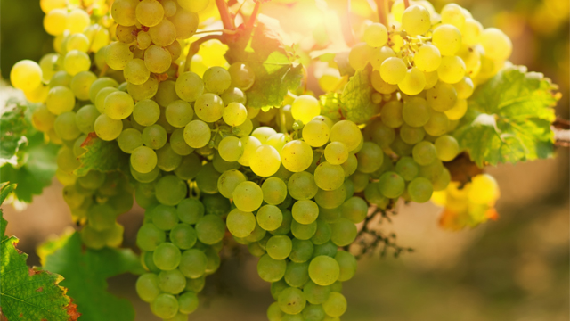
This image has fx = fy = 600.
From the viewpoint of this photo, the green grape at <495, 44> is 25 centimeters away.
